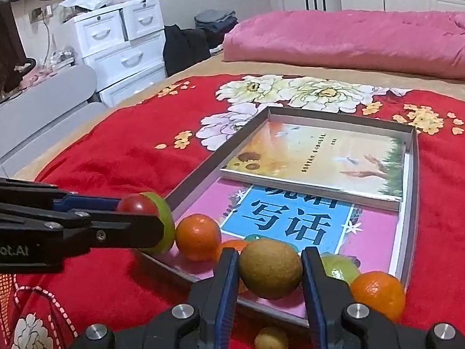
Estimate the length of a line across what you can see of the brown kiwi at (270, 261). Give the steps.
True size ≈ 2.4 cm
Edge pixels: (270, 239), (270, 300)
Size in pixels = 300 - 239 = 61 px
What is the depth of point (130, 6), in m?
1.184
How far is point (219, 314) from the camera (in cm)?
7.8
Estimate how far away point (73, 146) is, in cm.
45.3
